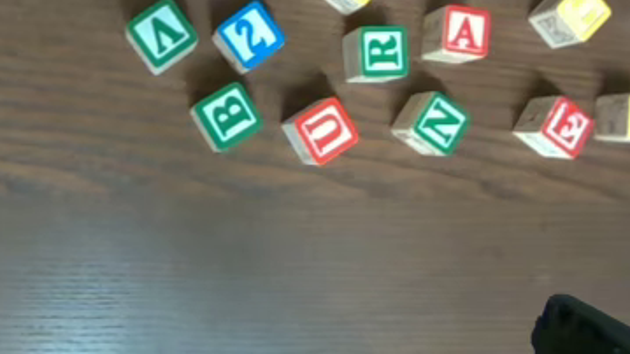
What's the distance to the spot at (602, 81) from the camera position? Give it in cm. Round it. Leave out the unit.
42

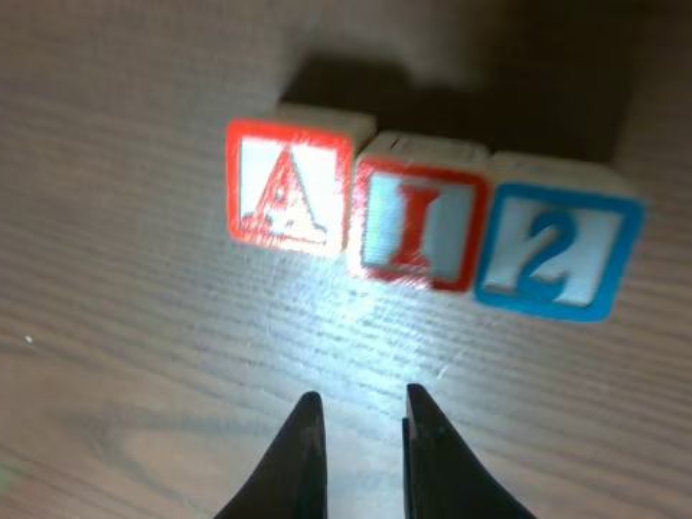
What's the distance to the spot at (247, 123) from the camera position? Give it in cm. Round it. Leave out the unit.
10

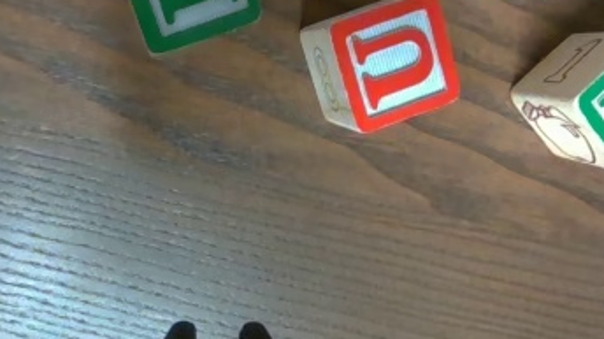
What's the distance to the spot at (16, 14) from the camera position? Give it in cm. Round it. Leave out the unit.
15

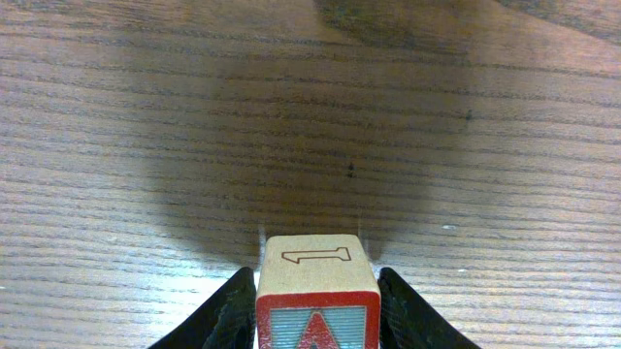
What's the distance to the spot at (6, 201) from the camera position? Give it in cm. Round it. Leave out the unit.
9

